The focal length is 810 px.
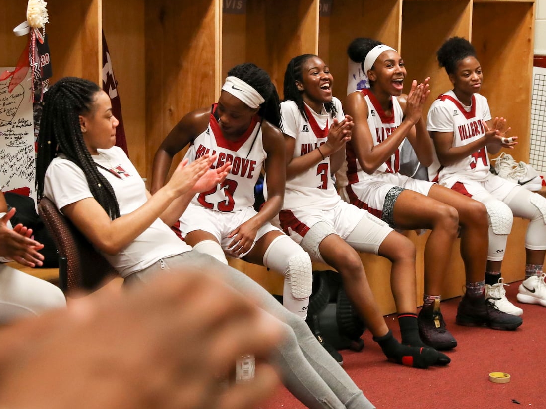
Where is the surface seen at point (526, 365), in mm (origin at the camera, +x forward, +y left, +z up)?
(3120, -964, -615)

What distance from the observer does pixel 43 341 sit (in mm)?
436

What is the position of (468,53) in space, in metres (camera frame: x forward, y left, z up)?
(3.99, -0.95, 0.74)

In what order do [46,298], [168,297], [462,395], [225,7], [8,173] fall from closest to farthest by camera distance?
1. [168,297]
2. [46,298]
3. [462,395]
4. [8,173]
5. [225,7]

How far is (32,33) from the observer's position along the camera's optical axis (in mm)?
2963

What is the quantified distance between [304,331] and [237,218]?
0.78m

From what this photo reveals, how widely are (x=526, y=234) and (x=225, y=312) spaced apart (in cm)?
382

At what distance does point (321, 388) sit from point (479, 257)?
1.63 m

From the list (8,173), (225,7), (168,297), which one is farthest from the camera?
(225,7)

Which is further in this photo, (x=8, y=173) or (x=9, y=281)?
(x=8, y=173)

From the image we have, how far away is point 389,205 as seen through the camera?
3542 mm

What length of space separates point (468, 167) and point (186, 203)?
1827mm

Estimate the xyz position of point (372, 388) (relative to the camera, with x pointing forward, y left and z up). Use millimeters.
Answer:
(2836, -345, -641)

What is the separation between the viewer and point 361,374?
117 inches

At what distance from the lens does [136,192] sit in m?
2.50

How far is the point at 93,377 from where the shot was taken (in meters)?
0.42

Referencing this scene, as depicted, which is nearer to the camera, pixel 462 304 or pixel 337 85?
pixel 462 304

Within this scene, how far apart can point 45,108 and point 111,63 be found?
1328 millimetres

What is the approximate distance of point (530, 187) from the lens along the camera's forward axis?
14.0ft

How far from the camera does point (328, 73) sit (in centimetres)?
340

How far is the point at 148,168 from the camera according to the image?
392 cm

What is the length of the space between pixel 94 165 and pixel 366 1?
2385mm

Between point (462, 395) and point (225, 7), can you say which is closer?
point (462, 395)
